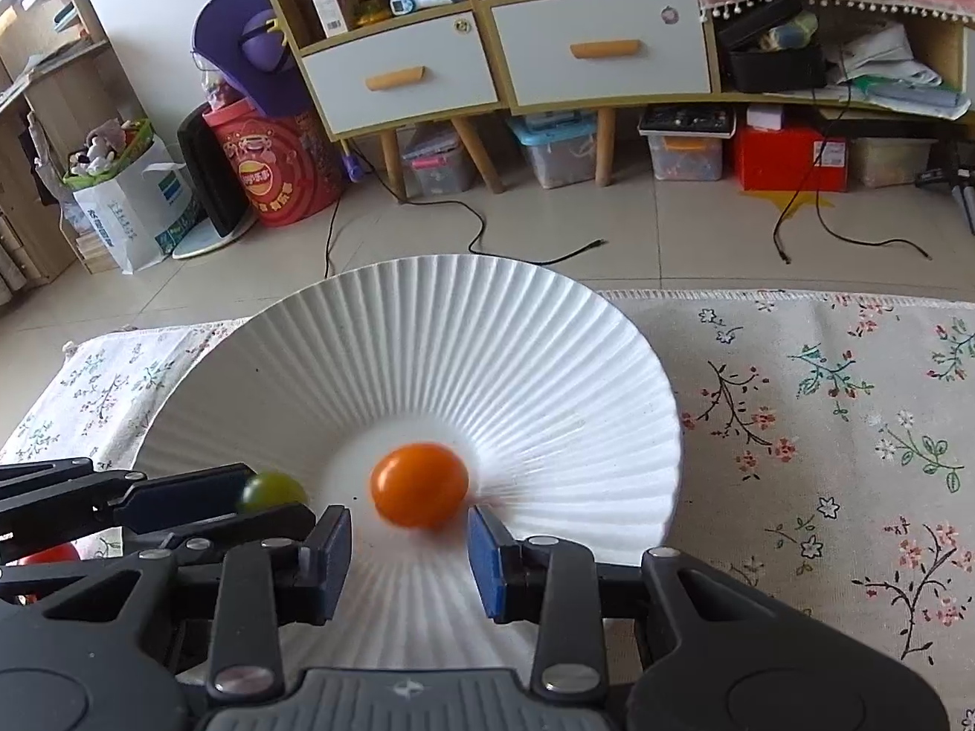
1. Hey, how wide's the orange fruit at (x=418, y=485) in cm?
approx. 3.6 cm
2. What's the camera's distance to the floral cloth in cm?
approx. 17.5 cm
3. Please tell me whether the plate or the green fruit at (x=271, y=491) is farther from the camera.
the plate
